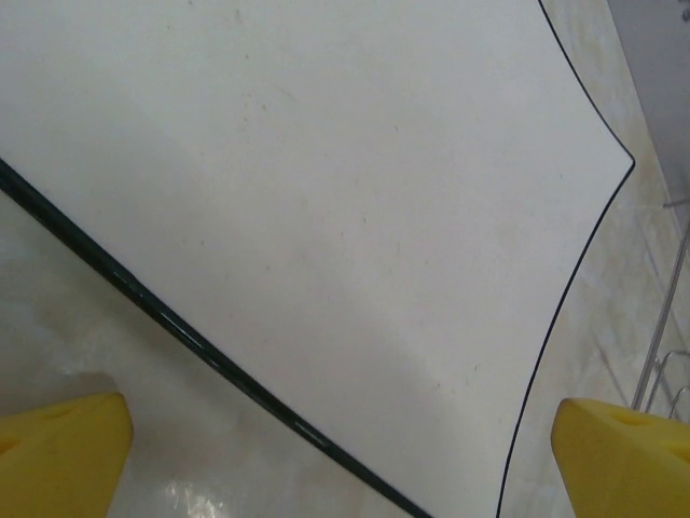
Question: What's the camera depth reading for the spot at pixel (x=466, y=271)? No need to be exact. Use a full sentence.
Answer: The z-distance from the camera to the spot at pixel (x=466, y=271) is 18 cm.

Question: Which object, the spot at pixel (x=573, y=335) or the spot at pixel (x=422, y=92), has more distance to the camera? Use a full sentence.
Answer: Of the spot at pixel (x=573, y=335) and the spot at pixel (x=422, y=92), the one with the larger depth is the spot at pixel (x=573, y=335).

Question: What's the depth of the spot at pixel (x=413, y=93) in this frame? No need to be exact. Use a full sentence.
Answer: The range from the camera to the spot at pixel (x=413, y=93) is 17 cm.

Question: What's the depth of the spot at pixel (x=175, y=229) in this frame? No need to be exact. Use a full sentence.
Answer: From where the picture was taken, the spot at pixel (x=175, y=229) is about 11 cm away.

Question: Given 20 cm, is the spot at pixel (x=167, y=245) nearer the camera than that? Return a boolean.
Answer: true

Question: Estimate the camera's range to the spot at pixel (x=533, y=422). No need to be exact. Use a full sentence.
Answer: In this image, the depth of the spot at pixel (x=533, y=422) is roughly 21 cm.

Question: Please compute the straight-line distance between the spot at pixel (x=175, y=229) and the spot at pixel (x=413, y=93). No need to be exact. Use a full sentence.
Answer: The 3D distance between the spot at pixel (x=175, y=229) and the spot at pixel (x=413, y=93) comes to 11 cm.

